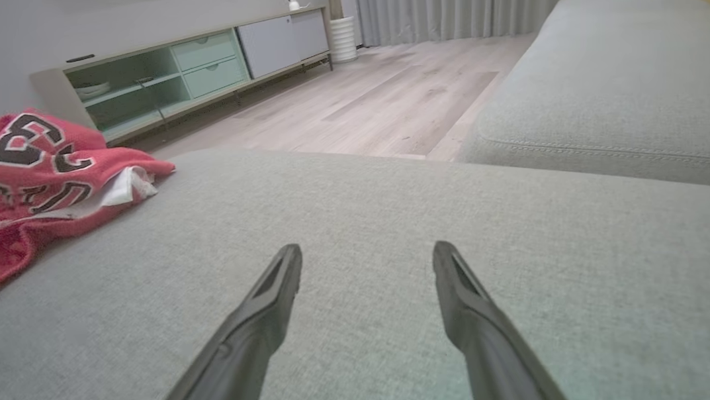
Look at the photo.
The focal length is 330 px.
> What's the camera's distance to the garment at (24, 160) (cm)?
28.6
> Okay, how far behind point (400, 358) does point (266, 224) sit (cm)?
11.9
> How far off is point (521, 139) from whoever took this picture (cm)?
42.6
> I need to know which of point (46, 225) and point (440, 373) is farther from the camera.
point (46, 225)
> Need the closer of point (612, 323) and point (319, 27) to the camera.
point (612, 323)
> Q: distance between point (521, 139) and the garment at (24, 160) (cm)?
52.8
